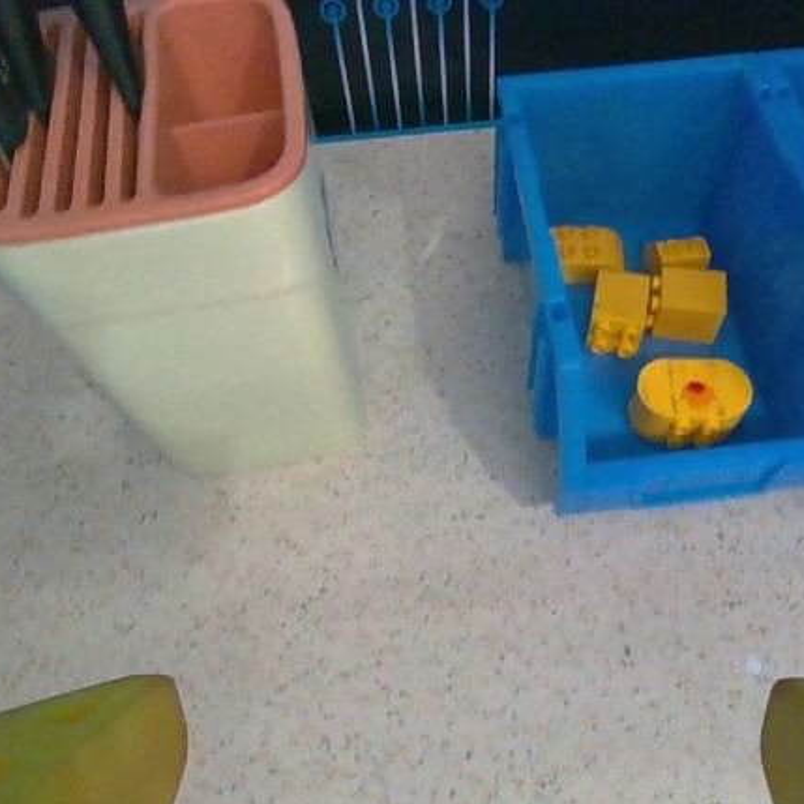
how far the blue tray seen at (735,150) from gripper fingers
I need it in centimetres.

42.4

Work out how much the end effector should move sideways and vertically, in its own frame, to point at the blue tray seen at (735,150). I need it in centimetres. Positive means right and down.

15.4, -3.5

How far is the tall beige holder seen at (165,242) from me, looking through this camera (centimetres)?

26.0

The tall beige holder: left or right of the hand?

left

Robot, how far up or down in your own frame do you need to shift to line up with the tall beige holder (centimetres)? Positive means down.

-2.0

